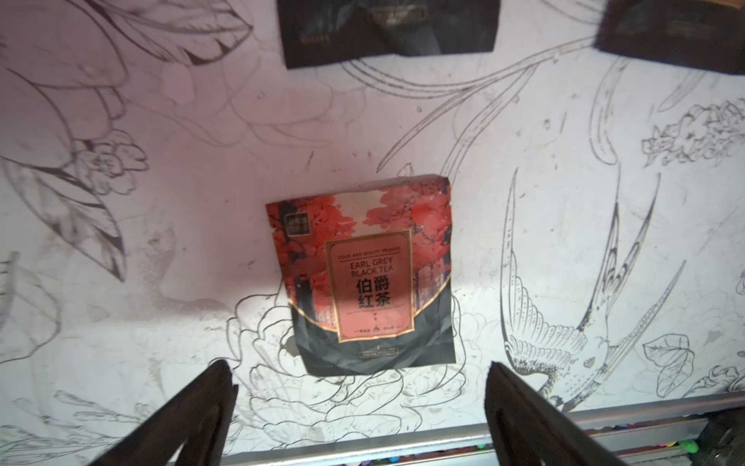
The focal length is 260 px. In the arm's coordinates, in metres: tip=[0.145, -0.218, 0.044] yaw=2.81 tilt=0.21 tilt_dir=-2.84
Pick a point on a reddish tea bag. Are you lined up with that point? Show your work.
Reddish tea bag: pixel (363, 278)
Going straight down, the gripper lands at: (348, 312)
Gap right in the picture ≈ 0.008 m
Gap up in the picture ≈ 0.017 m
Picture right, in the arm's axes = (cos(yaw), sin(yaw)) = (cos(2.81), sin(2.81)) = (-0.946, 0.326)
Picture up, in the arm's axes = (-sin(yaw), cos(yaw)) = (-0.326, -0.946)
Move = gap right × picture right + gap up × picture up = 0.008 × (-0.946, 0.326) + 0.017 × (-0.326, -0.946) = (-0.013, -0.013) m
Goal = tip + move = (0.145, -0.218) + (-0.013, -0.013) = (0.132, -0.231) m
Length of the move = √((-0.013)² + (-0.013)²) = 0.018 m
Lined up (within 0.02 m)? 0.018 < 0.02, so yes
